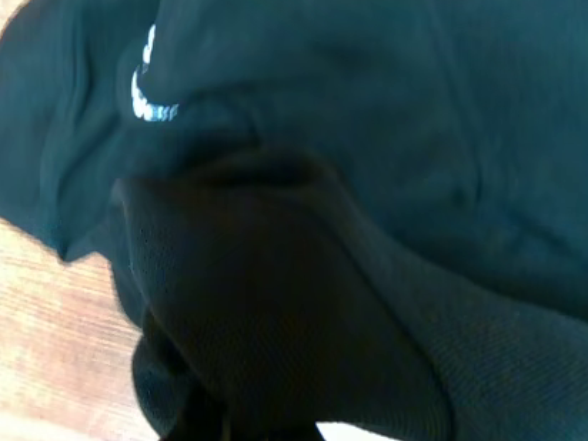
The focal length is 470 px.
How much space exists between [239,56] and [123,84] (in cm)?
5.9

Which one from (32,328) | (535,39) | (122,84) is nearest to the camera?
(535,39)

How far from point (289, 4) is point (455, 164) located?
0.333 ft

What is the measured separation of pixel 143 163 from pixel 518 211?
17.1cm

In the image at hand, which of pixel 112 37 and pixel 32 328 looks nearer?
pixel 112 37

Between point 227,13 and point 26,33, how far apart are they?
4.23 inches

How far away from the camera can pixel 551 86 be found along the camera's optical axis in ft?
0.652

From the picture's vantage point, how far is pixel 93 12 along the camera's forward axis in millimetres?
215

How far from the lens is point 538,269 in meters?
0.211

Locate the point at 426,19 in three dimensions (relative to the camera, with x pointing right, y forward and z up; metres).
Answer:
(0.055, 0.201, 0.086)

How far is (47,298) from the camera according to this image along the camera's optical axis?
25.8 cm

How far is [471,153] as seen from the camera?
206 mm

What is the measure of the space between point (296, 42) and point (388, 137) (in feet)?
0.196

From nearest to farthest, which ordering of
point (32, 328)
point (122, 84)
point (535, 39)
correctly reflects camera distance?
1. point (535, 39)
2. point (122, 84)
3. point (32, 328)

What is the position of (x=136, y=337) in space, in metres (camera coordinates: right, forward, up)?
(-0.089, 0.256, -0.066)

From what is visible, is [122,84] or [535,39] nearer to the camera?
[535,39]

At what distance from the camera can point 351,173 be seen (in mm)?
211

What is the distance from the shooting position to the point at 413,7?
0.201 metres

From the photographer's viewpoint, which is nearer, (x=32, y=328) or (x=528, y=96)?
(x=528, y=96)

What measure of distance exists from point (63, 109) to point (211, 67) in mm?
79

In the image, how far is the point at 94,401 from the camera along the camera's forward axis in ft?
0.876

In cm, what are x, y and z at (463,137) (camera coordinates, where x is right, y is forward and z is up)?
(7.2, 20.5, 3.6)

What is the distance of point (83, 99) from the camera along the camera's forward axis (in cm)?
21.7
